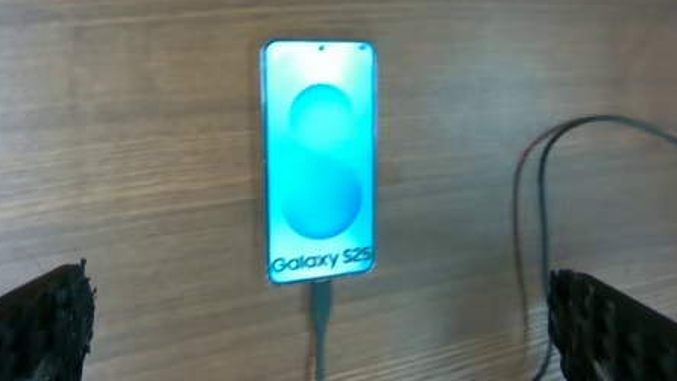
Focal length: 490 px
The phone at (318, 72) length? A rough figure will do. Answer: It comes to about 14 cm.
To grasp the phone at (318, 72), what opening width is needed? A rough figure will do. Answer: Best guess: 7 cm.
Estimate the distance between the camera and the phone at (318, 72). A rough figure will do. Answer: 29 cm or so.
